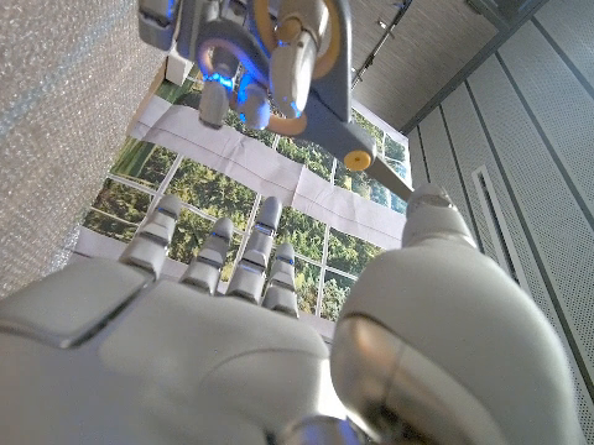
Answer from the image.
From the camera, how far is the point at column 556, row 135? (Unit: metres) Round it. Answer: 1.31
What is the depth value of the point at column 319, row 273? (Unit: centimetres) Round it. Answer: 64
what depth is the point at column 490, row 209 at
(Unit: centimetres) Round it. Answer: 145
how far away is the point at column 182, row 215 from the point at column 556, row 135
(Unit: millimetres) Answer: 1629
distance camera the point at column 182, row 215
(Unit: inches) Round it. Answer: 22
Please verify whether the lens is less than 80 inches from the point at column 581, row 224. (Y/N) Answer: Y
